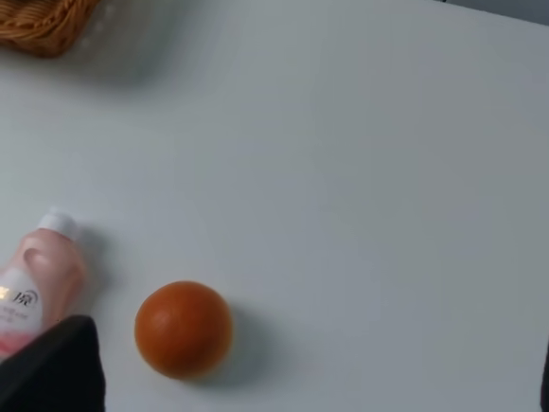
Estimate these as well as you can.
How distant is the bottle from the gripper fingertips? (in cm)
Approximately 33.9 cm
